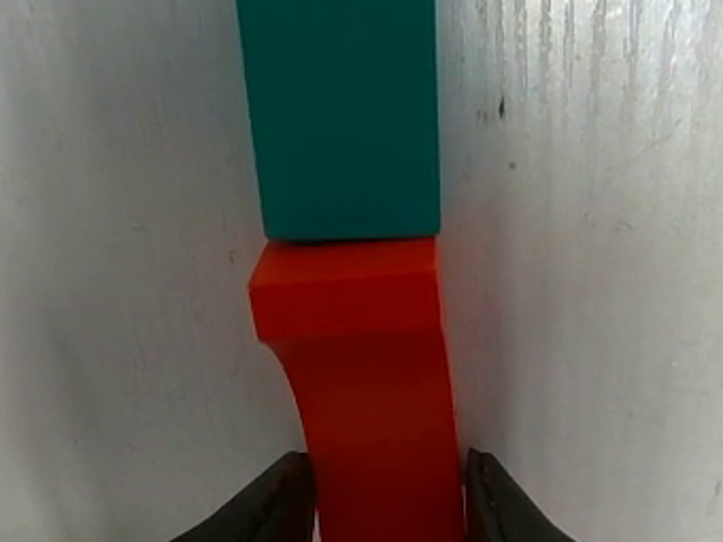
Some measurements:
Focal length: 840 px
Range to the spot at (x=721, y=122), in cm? about 12.3 cm
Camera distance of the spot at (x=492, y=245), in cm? about 13.2 cm
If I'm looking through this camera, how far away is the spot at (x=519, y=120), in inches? about 4.9 in
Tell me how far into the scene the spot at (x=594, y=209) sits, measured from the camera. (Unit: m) about 0.129 m
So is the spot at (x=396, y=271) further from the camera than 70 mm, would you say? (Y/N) Y
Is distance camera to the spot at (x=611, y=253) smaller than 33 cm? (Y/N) Y
